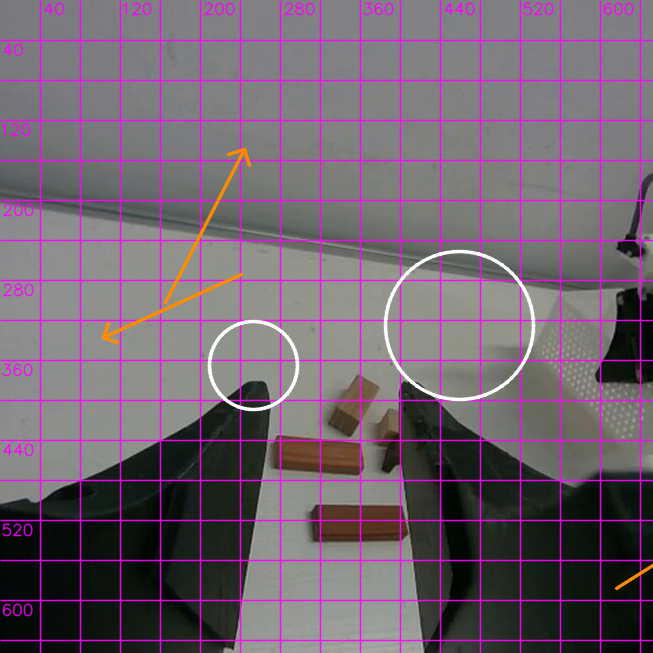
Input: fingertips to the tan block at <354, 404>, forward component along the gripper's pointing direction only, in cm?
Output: 21.3 centimetres
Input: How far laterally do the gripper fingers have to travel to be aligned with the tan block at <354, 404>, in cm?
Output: Right: 0.9 centimetres
